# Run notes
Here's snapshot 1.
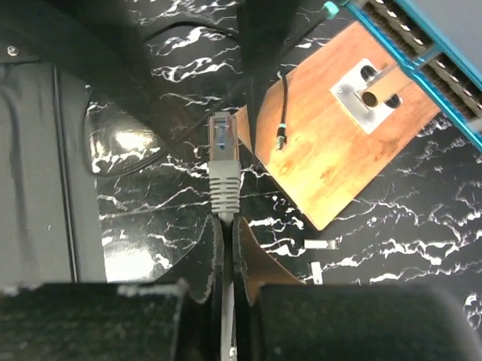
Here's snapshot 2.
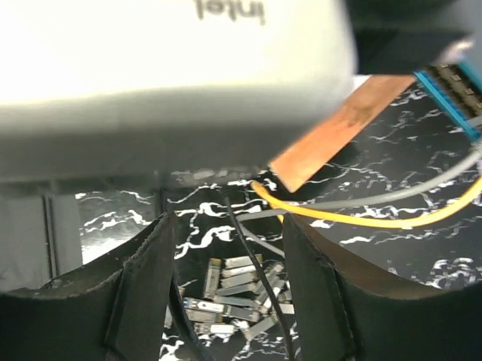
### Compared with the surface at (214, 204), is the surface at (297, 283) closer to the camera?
yes

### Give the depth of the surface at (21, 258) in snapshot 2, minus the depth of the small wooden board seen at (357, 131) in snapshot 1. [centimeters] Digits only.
-12.5

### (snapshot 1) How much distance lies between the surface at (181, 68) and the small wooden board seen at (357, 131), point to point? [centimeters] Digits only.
30.5

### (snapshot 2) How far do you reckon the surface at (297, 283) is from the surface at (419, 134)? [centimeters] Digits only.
60.0

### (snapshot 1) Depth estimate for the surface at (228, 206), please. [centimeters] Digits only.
14.0

